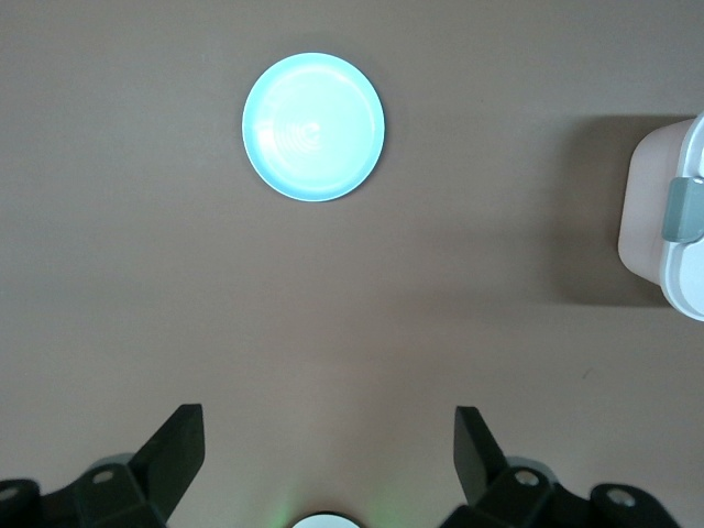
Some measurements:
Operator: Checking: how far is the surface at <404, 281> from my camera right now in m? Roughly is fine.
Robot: around 0.61 metres
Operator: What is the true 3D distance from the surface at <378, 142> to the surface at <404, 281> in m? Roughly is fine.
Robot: around 0.19 metres
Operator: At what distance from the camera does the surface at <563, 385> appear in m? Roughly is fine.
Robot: around 0.63 metres
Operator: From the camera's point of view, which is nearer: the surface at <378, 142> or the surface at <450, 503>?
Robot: the surface at <378, 142>
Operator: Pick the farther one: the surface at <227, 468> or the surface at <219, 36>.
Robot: the surface at <227, 468>
